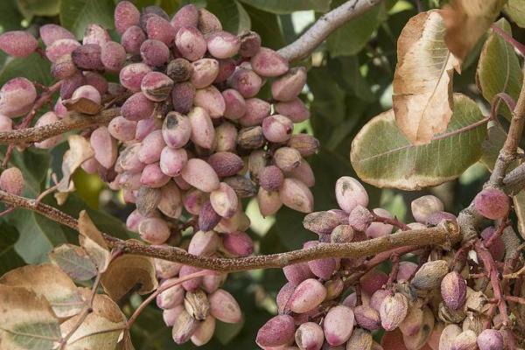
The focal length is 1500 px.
Query: In this image, is the curled dry leaf seen at (423, 79) over 40 cm away from the camera? (Y/N)
Result: Y
Query: In this image, is the unripe pistachio seen at (201, 128) over 100 cm away from the camera? (Y/N)
Result: N
Query: In this image, is point (374, 164) over 180 cm away from the camera? (Y/N)
Result: N
Query: In this image, is the background leaf seen at (417, 161) over 59 cm away from the camera? (Y/N)
Result: Y
